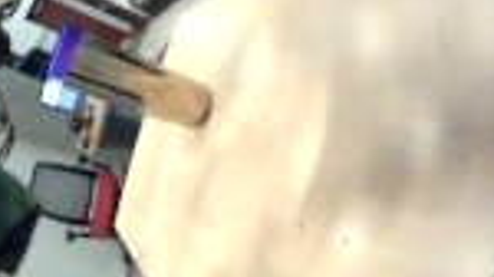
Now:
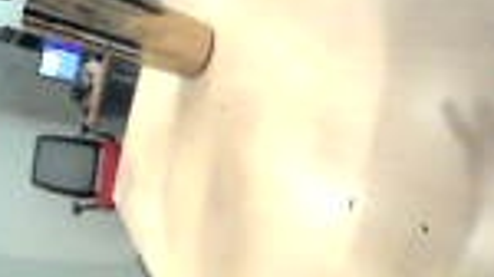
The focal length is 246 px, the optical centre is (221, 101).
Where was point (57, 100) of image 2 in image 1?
[56, 129]
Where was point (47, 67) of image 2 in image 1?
[48, 96]
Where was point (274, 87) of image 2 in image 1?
[257, 144]
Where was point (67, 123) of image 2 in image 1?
[65, 152]
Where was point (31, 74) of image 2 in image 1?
[32, 102]
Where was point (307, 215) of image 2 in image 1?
[278, 237]
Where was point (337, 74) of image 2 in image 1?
[299, 140]
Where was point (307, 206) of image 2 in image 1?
[278, 230]
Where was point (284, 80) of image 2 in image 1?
[264, 140]
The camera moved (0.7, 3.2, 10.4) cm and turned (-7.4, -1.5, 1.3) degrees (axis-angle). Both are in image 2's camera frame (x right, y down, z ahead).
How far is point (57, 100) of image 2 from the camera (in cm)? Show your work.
Same point in image 1: (56, 129)
Lens distortion: too large to triangulate
Depth by eye ≈ 196.6 cm
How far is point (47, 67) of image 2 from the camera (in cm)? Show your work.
Same point in image 1: (48, 96)
Lens distortion: too large to triangulate
Depth by eye ≈ 165.3 cm
